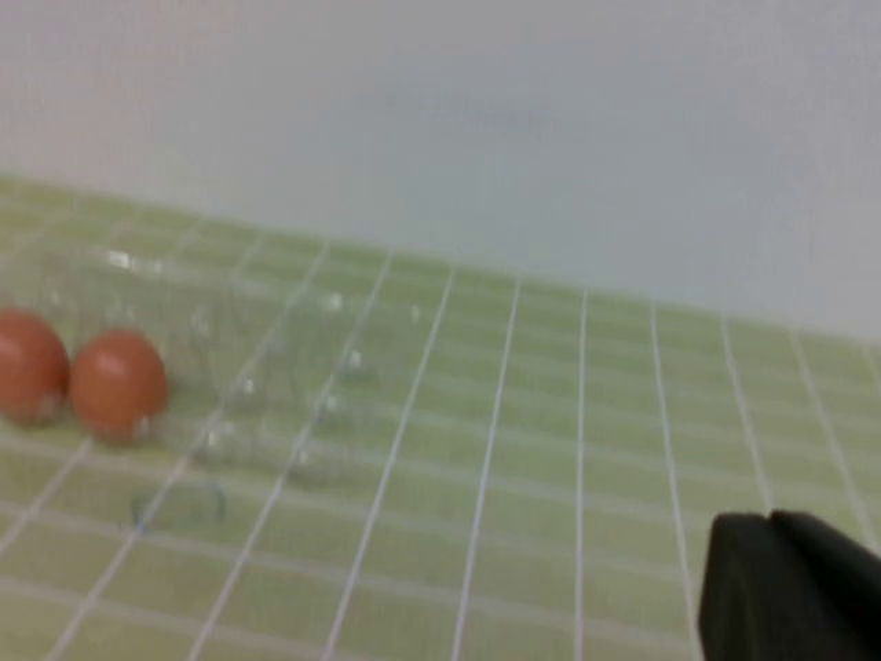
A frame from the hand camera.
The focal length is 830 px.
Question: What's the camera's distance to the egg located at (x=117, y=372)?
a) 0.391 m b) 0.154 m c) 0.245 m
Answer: a)

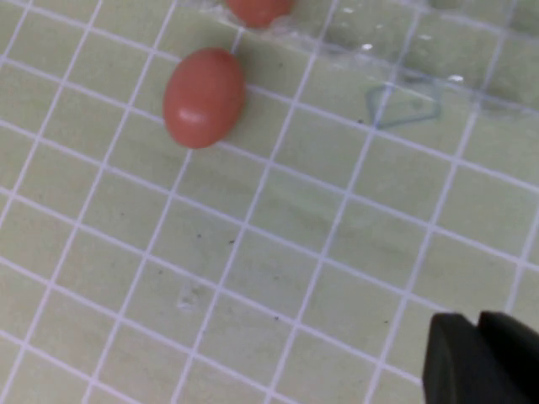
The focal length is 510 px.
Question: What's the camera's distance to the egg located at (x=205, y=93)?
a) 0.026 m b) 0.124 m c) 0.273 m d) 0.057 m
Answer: c)

